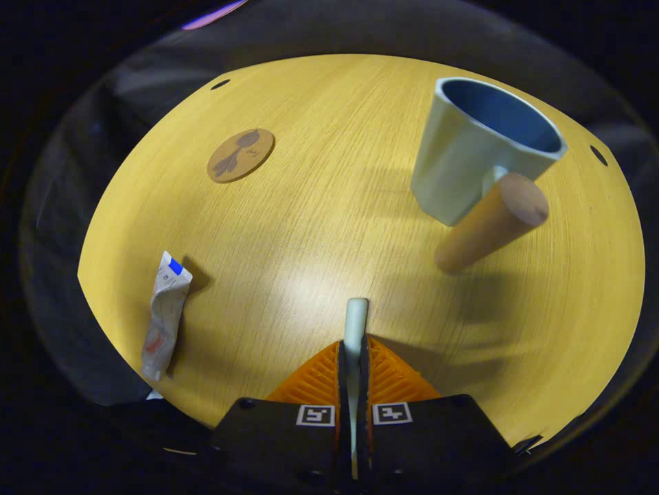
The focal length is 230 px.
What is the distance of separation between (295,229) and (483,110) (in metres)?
0.172

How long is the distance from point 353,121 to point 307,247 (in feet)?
0.523

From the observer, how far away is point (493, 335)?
0.371 feet

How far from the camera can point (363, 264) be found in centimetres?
14.9

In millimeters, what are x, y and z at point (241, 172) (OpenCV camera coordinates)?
(-88, -83, 193)

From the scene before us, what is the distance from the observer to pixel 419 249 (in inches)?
5.68

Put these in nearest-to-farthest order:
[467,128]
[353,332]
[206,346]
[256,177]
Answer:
[467,128] < [353,332] < [206,346] < [256,177]

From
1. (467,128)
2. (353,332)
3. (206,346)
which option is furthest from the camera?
(206,346)

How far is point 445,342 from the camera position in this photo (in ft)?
0.396

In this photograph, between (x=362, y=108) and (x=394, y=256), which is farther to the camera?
(x=362, y=108)

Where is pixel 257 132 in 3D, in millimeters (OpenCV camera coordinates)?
(-87, -150, 212)

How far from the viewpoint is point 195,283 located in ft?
0.560

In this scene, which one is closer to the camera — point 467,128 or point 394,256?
point 467,128

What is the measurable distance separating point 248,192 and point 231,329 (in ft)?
0.443

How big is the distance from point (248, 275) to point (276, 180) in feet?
0.314

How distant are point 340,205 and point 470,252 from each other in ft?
0.345

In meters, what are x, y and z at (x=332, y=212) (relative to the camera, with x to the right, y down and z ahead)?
(0.002, -0.030, 0.165)

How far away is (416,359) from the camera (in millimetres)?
121

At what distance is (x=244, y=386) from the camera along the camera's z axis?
136 mm

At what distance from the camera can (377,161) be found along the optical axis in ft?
0.568

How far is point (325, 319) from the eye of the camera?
0.467 ft

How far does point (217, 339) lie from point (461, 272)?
199 millimetres

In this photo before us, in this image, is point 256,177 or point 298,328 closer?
point 298,328
